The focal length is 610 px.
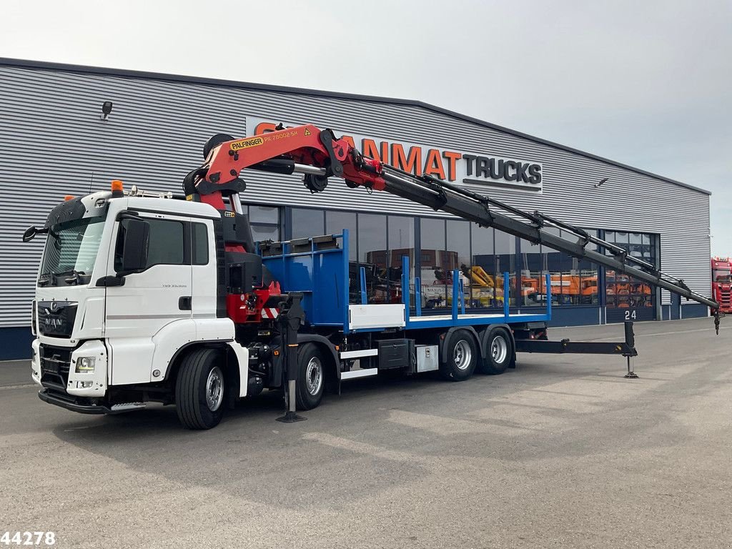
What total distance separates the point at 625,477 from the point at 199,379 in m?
4.87

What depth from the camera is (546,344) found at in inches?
554

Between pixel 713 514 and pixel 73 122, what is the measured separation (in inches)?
700

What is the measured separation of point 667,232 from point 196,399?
3475cm

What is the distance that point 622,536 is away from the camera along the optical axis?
436 cm

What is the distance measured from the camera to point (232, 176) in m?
8.90

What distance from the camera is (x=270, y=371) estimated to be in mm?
8789

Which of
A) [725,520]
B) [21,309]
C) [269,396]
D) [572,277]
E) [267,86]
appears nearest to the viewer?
[725,520]

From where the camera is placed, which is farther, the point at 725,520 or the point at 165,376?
the point at 165,376

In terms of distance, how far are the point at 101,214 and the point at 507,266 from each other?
73.6 feet

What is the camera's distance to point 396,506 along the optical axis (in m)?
5.00

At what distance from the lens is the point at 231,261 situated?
8.60 metres

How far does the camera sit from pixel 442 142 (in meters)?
25.3

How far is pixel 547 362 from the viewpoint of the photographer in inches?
624

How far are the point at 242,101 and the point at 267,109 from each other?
88 centimetres

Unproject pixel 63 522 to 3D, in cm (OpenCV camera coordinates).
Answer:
(-231, 190, 469)

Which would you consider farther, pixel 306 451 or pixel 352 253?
pixel 352 253

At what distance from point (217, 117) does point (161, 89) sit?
187 cm

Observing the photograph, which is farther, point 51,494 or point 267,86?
point 267,86

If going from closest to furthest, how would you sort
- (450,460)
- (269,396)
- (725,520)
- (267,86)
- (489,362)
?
(725,520) → (450,460) → (269,396) → (489,362) → (267,86)

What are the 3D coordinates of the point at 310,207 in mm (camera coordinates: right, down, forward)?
(-1945, -2347, 21500)

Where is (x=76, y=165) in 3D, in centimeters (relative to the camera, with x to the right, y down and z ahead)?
(-820, -308, 1731)

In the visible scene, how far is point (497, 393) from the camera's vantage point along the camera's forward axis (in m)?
10.7
